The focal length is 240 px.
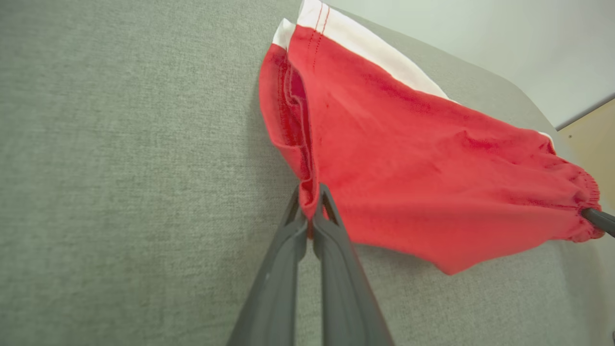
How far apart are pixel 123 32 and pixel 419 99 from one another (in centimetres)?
20.1

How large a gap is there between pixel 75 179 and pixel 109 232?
26 mm

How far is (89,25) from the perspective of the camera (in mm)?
124

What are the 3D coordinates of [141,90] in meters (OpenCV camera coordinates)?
(-0.082, -0.038, 0.116)

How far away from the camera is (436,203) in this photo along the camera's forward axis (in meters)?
0.137

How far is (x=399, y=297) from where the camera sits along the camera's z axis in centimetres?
12.3

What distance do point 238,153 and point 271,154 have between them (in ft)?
0.057

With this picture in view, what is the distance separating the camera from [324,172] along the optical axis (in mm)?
123

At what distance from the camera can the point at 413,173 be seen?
5.92 inches

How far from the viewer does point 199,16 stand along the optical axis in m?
0.163

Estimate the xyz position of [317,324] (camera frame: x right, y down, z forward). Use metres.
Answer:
(0.005, 0.069, 0.102)

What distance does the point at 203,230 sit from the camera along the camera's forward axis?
0.323 ft

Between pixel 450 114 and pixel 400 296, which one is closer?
pixel 400 296

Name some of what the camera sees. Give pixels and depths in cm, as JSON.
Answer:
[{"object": "hem", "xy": [293, 120], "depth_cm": 12.7}]

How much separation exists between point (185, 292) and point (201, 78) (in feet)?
0.359

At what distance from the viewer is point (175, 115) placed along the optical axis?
0.383 feet

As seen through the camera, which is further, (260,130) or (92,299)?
(260,130)

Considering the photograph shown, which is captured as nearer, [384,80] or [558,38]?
[384,80]
